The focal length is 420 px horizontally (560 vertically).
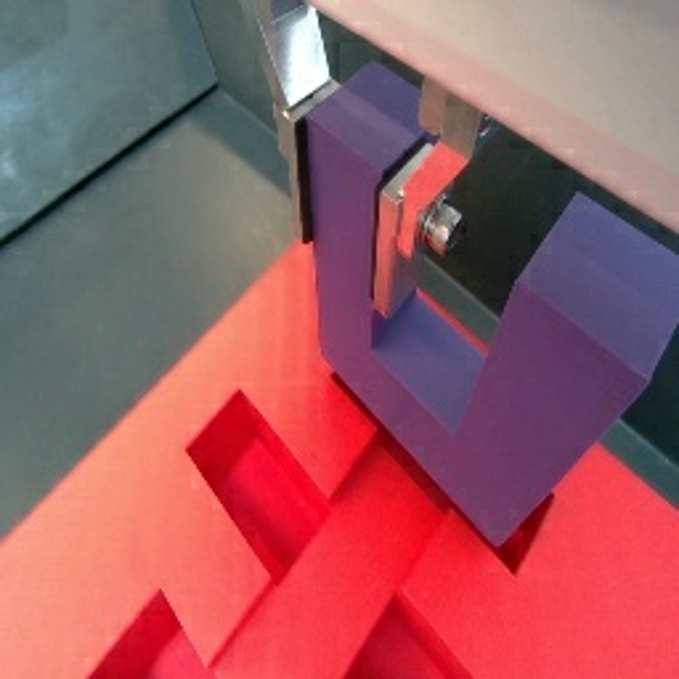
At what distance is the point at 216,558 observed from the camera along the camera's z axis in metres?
0.174

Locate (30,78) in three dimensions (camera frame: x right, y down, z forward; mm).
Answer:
(-246, -160, 335)

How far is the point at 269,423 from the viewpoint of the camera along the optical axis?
7.84 inches

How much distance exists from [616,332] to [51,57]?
1.402 feet

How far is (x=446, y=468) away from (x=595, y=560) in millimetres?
68

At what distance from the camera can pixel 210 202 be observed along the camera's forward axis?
1.124 feet

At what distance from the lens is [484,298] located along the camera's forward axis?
0.931 feet

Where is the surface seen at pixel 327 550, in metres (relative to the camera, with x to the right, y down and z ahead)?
(-0.002, 0.070, 0.182)

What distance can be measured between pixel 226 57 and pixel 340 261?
0.994 feet

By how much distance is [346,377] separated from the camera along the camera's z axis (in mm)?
194

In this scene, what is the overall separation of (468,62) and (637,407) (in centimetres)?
23.8

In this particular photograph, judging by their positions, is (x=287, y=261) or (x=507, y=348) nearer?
(x=507, y=348)

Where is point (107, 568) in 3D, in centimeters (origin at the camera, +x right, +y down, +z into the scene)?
(-9.5, 7.3, 17.3)

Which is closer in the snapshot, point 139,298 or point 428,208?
point 428,208

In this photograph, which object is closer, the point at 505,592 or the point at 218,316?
the point at 505,592

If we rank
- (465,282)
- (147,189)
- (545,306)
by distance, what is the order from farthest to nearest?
1. (147,189)
2. (465,282)
3. (545,306)

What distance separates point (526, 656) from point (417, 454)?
68 millimetres

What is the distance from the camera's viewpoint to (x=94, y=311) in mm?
299

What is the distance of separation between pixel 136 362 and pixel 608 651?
27.8 centimetres

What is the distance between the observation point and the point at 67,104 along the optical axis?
0.347m

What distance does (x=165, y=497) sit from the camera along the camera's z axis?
18.5cm

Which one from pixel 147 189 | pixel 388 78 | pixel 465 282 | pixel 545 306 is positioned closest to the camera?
pixel 545 306

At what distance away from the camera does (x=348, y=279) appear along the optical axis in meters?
0.153
